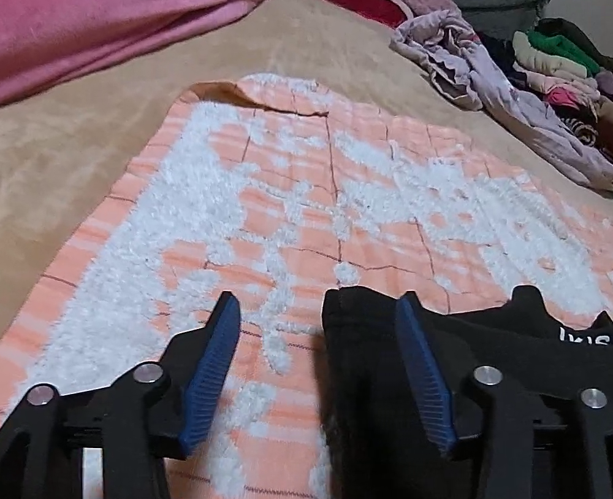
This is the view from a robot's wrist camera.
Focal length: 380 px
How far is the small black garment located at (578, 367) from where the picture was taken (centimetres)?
About 20.9 centimetres

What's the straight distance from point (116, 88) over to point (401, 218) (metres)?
About 0.305 metres

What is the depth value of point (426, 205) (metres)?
About 0.337 metres

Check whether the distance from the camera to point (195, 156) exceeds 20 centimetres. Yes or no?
Yes

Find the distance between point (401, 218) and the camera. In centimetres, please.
About 30.6 centimetres

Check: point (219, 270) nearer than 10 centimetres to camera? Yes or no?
No

